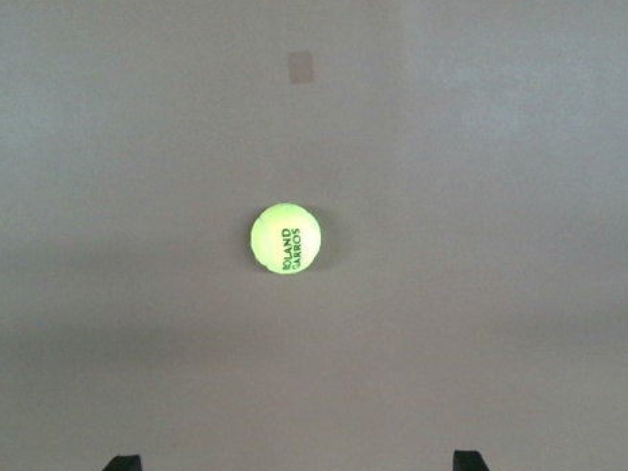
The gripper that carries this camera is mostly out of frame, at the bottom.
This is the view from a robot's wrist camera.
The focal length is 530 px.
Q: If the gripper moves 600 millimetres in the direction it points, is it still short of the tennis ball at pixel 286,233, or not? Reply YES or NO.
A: NO.
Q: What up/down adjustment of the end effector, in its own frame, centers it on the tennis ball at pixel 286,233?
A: Up by 6 centimetres.
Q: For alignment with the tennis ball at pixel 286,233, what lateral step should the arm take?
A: Left by 3 centimetres.
